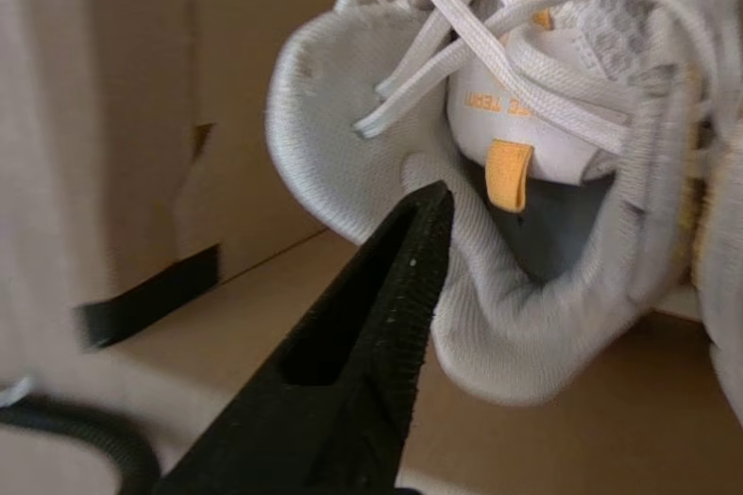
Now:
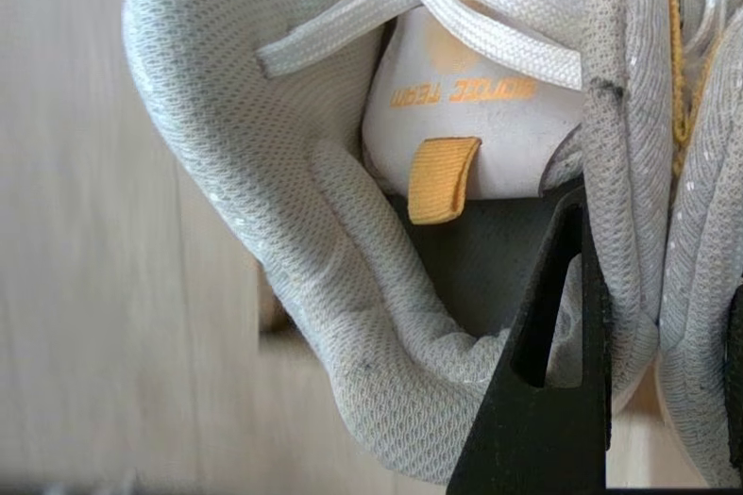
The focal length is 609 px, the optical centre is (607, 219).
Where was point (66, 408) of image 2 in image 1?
out of view
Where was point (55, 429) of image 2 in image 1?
out of view
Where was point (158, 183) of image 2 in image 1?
out of view
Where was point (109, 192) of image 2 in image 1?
out of view
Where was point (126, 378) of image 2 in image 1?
out of view
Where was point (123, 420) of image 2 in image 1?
out of view
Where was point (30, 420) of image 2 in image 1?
out of view
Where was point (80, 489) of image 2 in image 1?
out of view
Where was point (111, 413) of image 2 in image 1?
out of view
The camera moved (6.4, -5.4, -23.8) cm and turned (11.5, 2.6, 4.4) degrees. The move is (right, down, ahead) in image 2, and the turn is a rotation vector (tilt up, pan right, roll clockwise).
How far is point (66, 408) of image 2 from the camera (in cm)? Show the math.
In image 1: out of view, so can't triangulate
Depth ≈ 60.6 cm
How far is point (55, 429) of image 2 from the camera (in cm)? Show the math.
In image 1: out of view, so can't triangulate
Depth ≈ 61.6 cm
